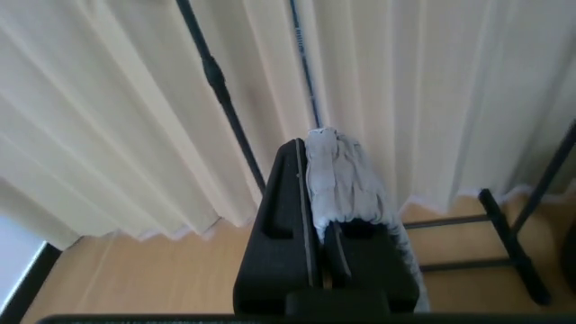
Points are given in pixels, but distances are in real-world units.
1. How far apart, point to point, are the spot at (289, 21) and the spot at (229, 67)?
Going straight from the spot at (289, 21) to the spot at (229, 67) covers 20.1 cm.
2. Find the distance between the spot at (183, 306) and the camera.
The spot at (183, 306) appears at a camera distance of 114.8 cm.
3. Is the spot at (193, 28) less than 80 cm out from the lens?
yes
